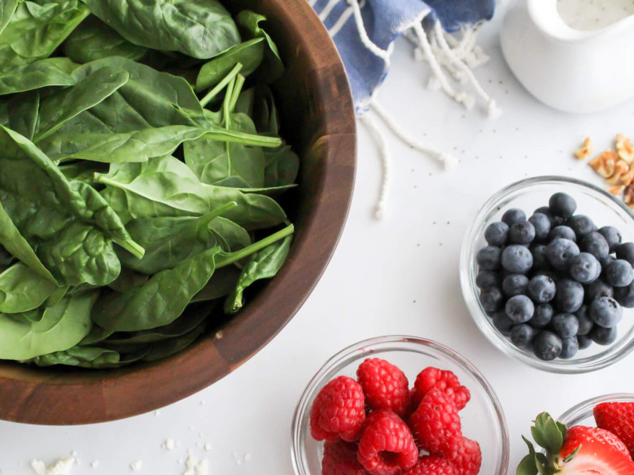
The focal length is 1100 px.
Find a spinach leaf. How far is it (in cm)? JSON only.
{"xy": [38, 208], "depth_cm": 35.5}
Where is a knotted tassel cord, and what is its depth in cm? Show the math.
Pixel: (385, 163)
Endpoints: (376, 104), (383, 218)
Span in pixels = √((383 − 376)² + (218 − 104)²) = 114 px
True span ≈ 4.8 cm
Distance = focal length × true span ÷ span in pixels = 1100 × 4.8 ÷ 114 = 46.3 cm
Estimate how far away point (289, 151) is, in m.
0.393
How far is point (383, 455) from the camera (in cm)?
41.0
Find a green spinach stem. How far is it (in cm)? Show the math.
Pixel: (253, 247)
Endpoints: (215, 265), (294, 227)
Span in pixels = √((294 − 215)² + (265 − 227)²) = 88 px
True span ≈ 2.9 cm
Distance = focal length × true span ÷ span in pixels = 1100 × 2.9 ÷ 88 = 36.2 cm
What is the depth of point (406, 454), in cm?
40.2
